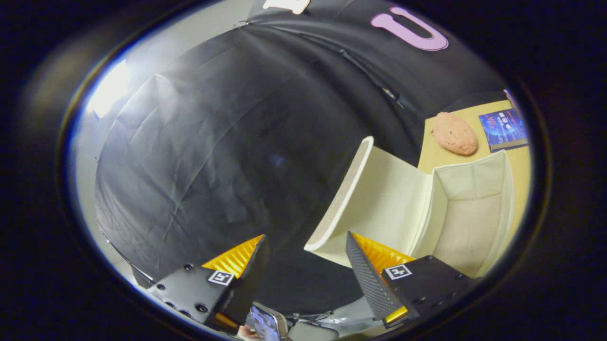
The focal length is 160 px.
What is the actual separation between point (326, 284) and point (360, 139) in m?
0.677

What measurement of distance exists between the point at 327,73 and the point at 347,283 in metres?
1.047

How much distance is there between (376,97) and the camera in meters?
0.582

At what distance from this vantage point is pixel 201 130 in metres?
0.400

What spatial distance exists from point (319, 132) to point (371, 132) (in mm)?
236

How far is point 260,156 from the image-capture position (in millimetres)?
454

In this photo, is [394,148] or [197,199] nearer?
[197,199]

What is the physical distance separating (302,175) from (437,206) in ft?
1.281

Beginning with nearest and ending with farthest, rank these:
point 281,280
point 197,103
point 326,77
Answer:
point 197,103 < point 281,280 < point 326,77

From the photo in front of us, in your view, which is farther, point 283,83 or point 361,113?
point 361,113

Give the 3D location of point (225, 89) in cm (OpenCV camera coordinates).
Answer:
(-28.2, -34.6, 40.2)

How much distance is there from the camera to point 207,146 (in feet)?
1.342

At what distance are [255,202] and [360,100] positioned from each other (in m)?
0.619

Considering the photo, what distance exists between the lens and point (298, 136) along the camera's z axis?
48.7 cm

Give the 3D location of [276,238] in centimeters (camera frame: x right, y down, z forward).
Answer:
(-9.7, 22.8, 45.6)

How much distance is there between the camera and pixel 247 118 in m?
0.439

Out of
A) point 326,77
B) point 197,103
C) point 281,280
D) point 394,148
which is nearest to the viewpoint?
point 197,103

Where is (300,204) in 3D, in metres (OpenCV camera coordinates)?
(-0.021, 0.101, 0.484)

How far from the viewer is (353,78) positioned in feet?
1.798

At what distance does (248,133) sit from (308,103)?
23.9 centimetres

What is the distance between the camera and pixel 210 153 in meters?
0.413

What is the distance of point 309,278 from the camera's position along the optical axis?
0.471m

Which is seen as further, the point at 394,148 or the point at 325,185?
the point at 394,148
